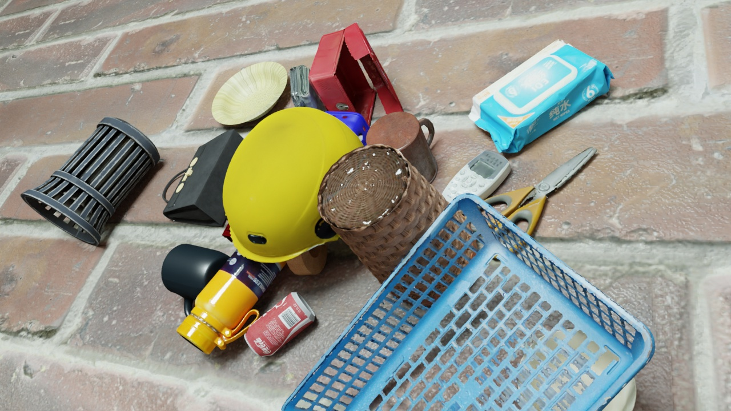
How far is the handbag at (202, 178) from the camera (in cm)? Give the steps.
Edges: (229, 130), (210, 226)
Actual size ≈ 19.6 cm
Size in pixels = √((229 − 210)² + (226 − 130)²) = 98 px
Focal length ≈ 520 px
Distance = focal length × actual size / size in pixels = 520 × 19.6 / 98 = 104.0 cm
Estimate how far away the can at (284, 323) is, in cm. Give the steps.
Edges: (250, 348), (307, 302)
Actual size ≈ 10.5 cm
Size in pixels = √((307 − 250)² + (348 − 302)²) = 73 px
Distance = focal length × actual size / size in pixels = 520 × 10.5 / 73 = 74.8 cm
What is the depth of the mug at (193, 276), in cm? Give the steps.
Edges: (228, 255), (185, 315)
Actual size ≈ 12.0 cm
Size in pixels = √((228 − 185)² + (315 − 255)²) = 74 px
Distance = focal length × actual size / size in pixels = 520 × 12.0 / 74 = 84.3 cm
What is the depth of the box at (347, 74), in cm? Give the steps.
Edges: (323, 35), (370, 122)
Actual size ≈ 17.9 cm
Size in pixels = √((370 − 323)² + (122 − 35)²) = 99 px
Distance = focal length × actual size / size in pixels = 520 × 17.9 / 99 = 94.0 cm
